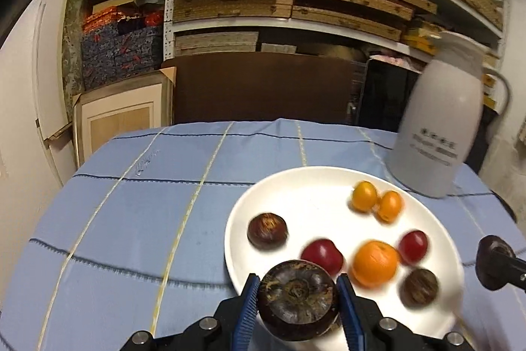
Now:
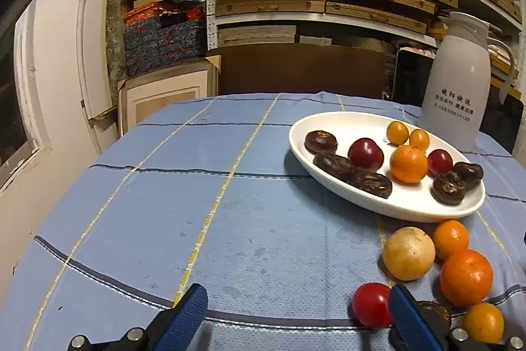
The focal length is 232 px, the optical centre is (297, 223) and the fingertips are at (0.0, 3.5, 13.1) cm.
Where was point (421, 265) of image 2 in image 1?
out of view
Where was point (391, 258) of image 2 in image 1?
out of view
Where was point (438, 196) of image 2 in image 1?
[407, 301]
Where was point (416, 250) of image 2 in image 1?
out of view
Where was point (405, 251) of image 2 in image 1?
out of view
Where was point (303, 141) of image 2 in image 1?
[246, 232]
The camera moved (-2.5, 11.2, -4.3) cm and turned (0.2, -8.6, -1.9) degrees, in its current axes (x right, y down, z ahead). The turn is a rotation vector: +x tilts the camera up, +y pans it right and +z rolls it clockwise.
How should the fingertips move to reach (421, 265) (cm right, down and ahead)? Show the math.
Same point in image 1: out of view, so can't triangulate
Depth by eye ~ 14.8 cm
Right of the camera ~ 8.9 cm
Down from the camera ~ 3.0 cm
From the fingertips = (right, down, depth) - fingertips = (8.9, 3.0, 14.8) - (0.0, 3.5, 13.1) = (8.9, -0.5, 1.7) cm
Between the fingers? no
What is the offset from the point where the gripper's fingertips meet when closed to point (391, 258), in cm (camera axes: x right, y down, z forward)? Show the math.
Same point in image 1: out of view, so can't triangulate
Depth by eye ~ 15.9 cm
Right of the camera ~ 6.9 cm
Down from the camera ~ 2.6 cm
From the fingertips = (right, down, depth) - fingertips = (6.9, 2.6, 15.9) - (0.0, 3.5, 13.1) = (6.9, -0.9, 2.8) cm
Between the fingers? no
